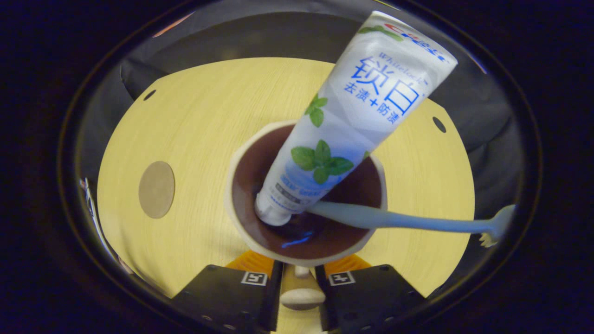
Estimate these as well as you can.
1. What's the depth of the bench at (194,116) in this frame in centimetres? Leave out the unit.
17.3
2. What's the depth of pixel (313,61) in this frame in centimetres? Leave out the unit.
25.1
3. What's the depth of pixel (210,79) in this frame in centimetres? Leave out the unit.
20.8
4. What's the depth of pixel (218,250) in this frame in centimetres? Leave out the unit.
12.2
5. What's the depth of pixel (239,77) in this frame in centimetres? Leave out the unit.
21.0
6. What's the depth of pixel (367,245) in this frame in centimetres? Leave out the unit.
13.7
7. Compared with pixel (300,182), is pixel (230,75) farther from the camera? Yes or no?
Yes.
8. For the log: distance between pixel (218,250) and the bench at (194,116) in centimetres? Leave out the unit.
21.5
